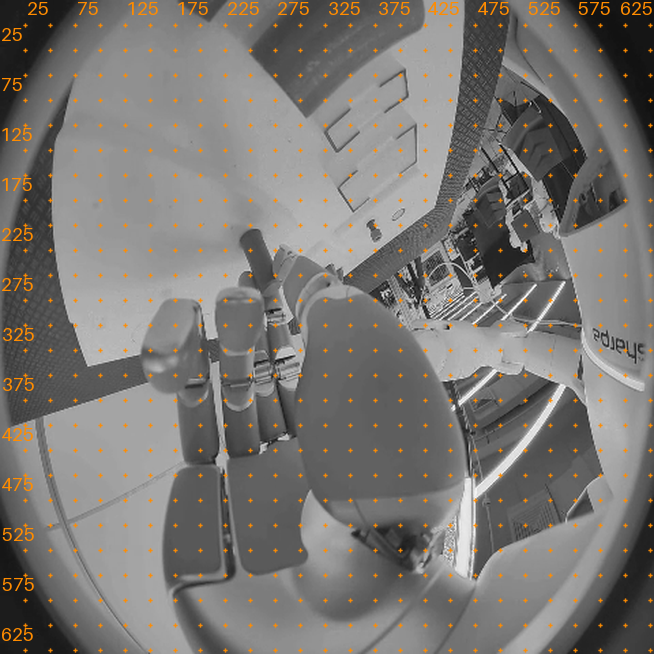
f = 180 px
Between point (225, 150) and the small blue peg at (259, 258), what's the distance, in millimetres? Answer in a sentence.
As the crow flies, point (225, 150) to the small blue peg at (259, 258) is 59 mm.

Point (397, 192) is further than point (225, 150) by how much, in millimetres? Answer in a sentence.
Point (397, 192) is farther from the camera than point (225, 150) by 107 mm.

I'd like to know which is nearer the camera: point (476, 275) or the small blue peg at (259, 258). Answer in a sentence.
Between point (476, 275) and the small blue peg at (259, 258), the one closer to the camera is the small blue peg at (259, 258).

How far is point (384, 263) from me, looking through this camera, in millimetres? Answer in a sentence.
Seen from the camera, point (384, 263) lies at a depth of 441 mm.

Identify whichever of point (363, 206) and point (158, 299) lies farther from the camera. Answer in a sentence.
Ranking point (363, 206) and point (158, 299) by depth, the farther comes out as point (363, 206).

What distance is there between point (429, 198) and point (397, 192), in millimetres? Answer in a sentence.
Measured in 3D, the distance from point (429, 198) to point (397, 192) is 107 mm.

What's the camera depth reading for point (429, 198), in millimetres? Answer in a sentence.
By my estimate, point (429, 198) is 232 mm from the camera.

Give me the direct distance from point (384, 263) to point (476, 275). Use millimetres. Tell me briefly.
Point (384, 263) and point (476, 275) are 3097 mm apart.

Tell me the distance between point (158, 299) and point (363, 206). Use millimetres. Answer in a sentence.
Taking depth into account, point (158, 299) and point (363, 206) are 210 mm apart.

